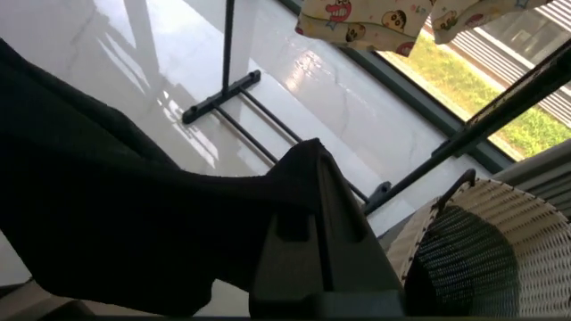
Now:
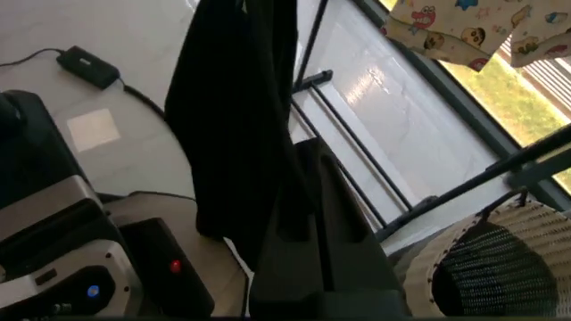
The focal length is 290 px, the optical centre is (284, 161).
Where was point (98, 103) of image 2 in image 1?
out of view
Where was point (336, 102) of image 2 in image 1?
[270, 103]
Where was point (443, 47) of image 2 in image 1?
[366, 36]
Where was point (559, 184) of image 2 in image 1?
[495, 144]
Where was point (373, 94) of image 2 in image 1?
[306, 87]
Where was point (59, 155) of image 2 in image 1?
out of view
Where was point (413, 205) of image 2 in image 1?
[368, 196]
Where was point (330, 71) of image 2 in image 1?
[258, 72]
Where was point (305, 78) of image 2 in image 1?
[231, 84]
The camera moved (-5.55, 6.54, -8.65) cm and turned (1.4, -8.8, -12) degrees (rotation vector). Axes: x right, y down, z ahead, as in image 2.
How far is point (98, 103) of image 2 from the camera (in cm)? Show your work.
Same point in image 1: out of view, so can't triangulate
Depth by eye ≈ 107.9 cm
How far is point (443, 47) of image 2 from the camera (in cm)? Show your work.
Same point in image 1: (366, 36)
Lens distortion: small
Without the rotation = (366, 36) rotated by (-1.4, 8.8, 12) degrees = (441, 62)
Parallax in y = 62 - 47 = 15 px
Pixels from centre = 62 - 161 = -99 px
Depth = (focal length · move down - pixels from centre · move ahead) / parallax = (290 · 6.54 - (-99) · (-8.65)) / 15 = (1896.6 - 856.35) / 15 = 1040.25 / 15 = 69.3 cm
